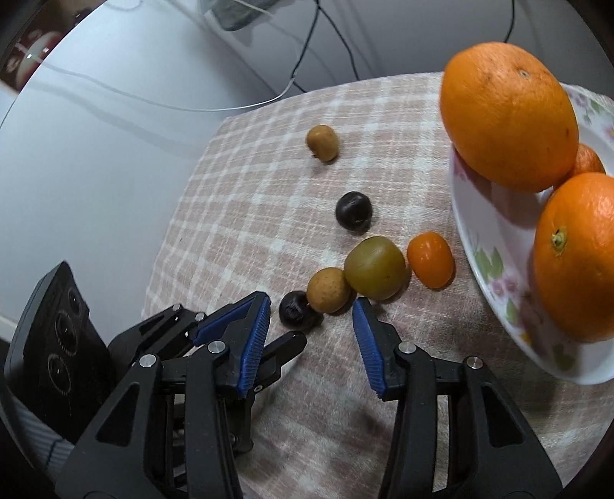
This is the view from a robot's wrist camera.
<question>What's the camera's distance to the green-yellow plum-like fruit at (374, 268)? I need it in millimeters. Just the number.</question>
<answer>111</answer>
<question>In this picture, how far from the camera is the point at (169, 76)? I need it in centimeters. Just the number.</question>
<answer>28.1</answer>
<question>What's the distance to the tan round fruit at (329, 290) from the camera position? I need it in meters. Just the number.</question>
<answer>0.128</answer>
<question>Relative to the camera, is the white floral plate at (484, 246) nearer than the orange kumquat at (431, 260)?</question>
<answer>yes</answer>
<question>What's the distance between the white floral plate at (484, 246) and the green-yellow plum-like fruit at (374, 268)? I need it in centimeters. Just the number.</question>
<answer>5.4</answer>
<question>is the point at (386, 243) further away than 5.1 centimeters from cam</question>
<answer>yes</answer>
